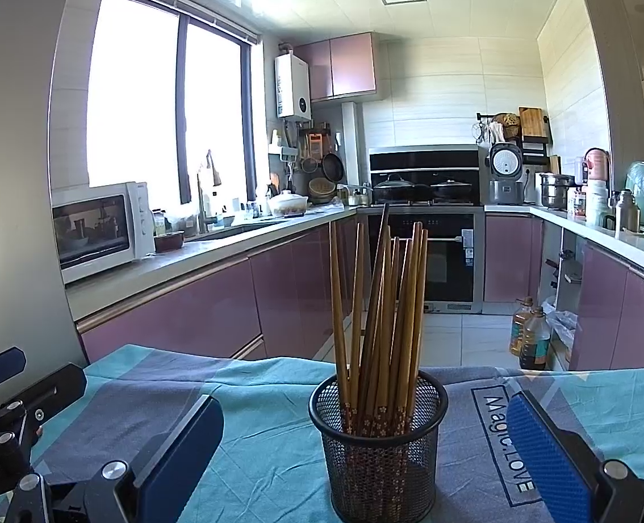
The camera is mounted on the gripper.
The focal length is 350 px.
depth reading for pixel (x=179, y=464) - 0.07 m
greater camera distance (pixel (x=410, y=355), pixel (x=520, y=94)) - pixel (x=520, y=94)
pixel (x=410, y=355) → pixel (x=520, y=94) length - 3.04 m
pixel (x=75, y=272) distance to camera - 0.79 m
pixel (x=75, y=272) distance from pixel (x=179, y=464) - 0.96 m
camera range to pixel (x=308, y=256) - 1.82 m
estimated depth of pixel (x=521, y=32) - 2.09 m
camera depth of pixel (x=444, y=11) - 1.99 m
